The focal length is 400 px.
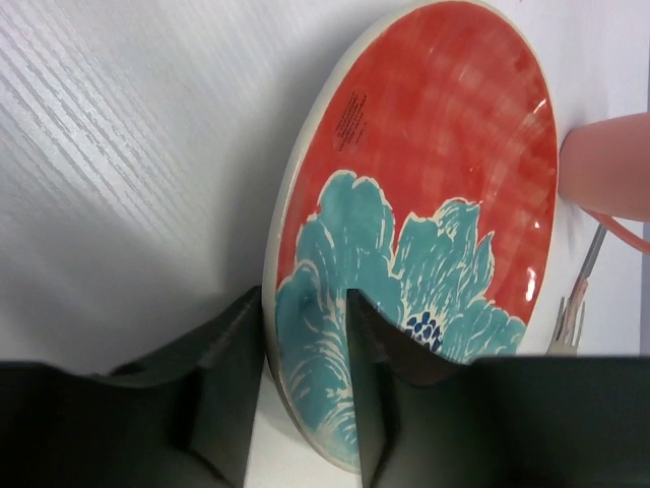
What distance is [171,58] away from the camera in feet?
0.37

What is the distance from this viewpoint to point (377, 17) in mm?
160

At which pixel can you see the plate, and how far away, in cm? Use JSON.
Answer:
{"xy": [437, 173], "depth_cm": 18.5}

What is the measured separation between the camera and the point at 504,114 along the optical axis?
0.20 metres

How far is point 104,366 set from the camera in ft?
0.38

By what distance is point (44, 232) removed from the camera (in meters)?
0.10

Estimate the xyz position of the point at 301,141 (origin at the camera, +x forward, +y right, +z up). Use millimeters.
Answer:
(113, -6, 31)

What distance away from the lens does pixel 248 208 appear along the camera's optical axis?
139mm

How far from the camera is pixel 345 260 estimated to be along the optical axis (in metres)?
0.15

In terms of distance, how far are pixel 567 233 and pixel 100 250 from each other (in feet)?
1.20

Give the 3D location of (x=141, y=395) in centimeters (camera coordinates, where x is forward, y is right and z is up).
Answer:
(4.6, -2.1, -1.7)

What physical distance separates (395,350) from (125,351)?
0.273 ft

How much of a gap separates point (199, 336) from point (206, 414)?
1.06 inches

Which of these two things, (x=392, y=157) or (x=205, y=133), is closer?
(x=205, y=133)

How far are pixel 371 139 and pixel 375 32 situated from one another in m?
0.04

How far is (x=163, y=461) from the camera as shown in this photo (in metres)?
0.06

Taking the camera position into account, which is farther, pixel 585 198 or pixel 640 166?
pixel 585 198

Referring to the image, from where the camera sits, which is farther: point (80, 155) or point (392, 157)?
point (392, 157)
